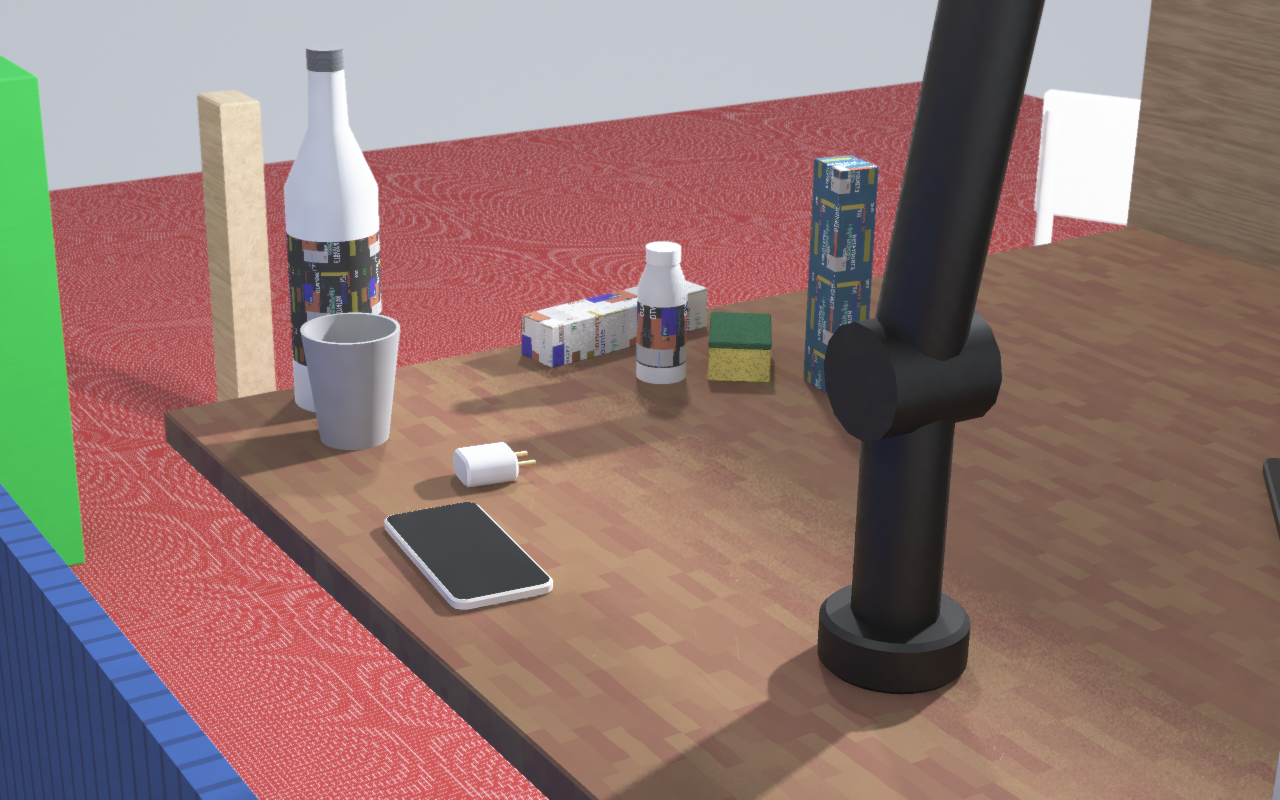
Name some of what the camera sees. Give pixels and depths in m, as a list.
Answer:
- phone [467,556]: 1.327 m
- plug [488,464]: 1.451 m

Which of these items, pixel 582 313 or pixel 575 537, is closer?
pixel 575 537

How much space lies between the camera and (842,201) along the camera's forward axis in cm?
159.5

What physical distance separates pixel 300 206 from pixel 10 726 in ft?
1.87

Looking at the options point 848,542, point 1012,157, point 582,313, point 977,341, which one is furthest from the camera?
point 1012,157

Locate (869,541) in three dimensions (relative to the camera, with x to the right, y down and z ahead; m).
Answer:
(0.141, 0.087, 1.165)

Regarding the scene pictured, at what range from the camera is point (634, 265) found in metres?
5.17

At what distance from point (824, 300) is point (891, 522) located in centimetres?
51.3

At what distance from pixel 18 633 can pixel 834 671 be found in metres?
0.49

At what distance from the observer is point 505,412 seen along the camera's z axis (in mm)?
1608

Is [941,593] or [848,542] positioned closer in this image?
[941,593]

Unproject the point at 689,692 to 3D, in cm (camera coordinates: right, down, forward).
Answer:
(3.0, 18.0, 117.1)

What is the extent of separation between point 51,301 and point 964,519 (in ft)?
7.23

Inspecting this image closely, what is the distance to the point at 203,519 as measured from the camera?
11.785 feet

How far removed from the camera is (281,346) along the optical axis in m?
4.51

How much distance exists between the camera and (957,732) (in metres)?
1.13

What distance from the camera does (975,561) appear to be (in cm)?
135.1

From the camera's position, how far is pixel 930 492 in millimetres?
1145
